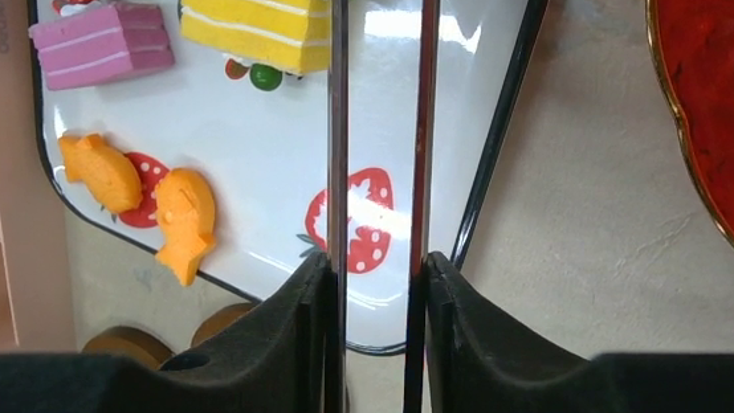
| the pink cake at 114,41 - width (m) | 0.034 |
